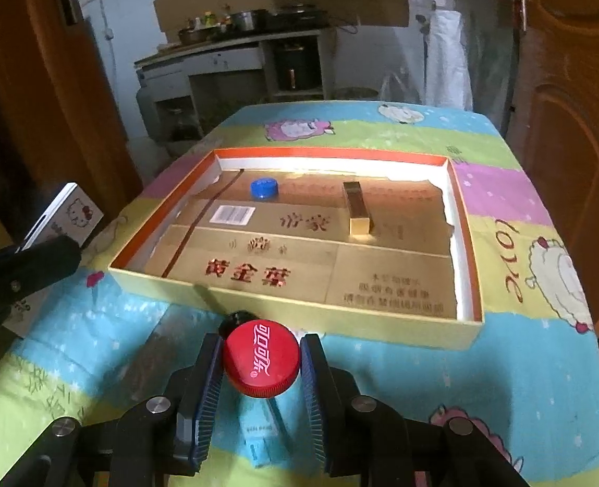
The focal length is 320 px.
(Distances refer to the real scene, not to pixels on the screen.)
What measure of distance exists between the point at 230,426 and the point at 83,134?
35.8cm

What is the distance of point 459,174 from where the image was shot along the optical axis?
1.214 ft

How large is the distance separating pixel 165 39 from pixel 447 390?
8.912 feet

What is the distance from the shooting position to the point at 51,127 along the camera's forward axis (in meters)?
0.268

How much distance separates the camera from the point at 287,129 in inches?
20.71

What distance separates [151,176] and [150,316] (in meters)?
1.985

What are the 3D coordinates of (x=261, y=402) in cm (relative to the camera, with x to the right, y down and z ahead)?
(-2.1, 9.4, 17.4)

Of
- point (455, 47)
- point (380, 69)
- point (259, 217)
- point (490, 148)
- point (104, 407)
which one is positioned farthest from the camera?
point (380, 69)

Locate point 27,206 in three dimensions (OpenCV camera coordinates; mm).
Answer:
(-306, -47, 268)

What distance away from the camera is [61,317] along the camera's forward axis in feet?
0.806

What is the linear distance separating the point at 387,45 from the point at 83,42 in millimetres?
1998

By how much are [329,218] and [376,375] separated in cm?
15.9

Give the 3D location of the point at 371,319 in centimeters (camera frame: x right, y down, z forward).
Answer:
(4.5, 4.7, 19.4)

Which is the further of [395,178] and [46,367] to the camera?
[395,178]

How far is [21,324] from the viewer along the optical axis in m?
0.100

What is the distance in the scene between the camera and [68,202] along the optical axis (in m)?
0.120

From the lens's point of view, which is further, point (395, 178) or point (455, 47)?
point (455, 47)

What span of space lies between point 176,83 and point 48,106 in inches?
69.81

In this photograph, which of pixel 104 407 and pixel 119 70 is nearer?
pixel 104 407

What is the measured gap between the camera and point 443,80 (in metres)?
1.234

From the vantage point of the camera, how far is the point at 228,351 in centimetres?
11.2

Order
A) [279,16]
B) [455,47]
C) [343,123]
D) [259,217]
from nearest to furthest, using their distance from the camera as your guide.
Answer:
[259,217] < [343,123] < [455,47] < [279,16]

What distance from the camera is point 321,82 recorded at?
167.9cm
